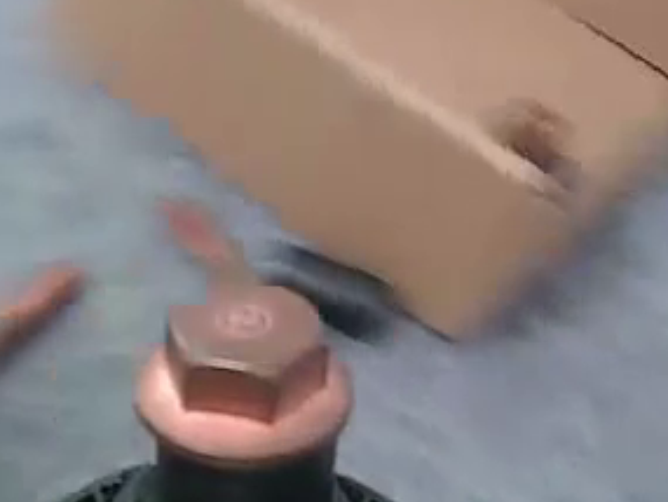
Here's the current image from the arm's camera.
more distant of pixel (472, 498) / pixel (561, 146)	pixel (561, 146)
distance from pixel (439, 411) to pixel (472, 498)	2.8 centimeters
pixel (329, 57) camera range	29.5 centimeters
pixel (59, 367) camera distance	28.3 centimeters
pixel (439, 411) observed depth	30.1 centimeters
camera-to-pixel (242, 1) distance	30.7 centimeters
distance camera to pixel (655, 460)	30.5 centimeters
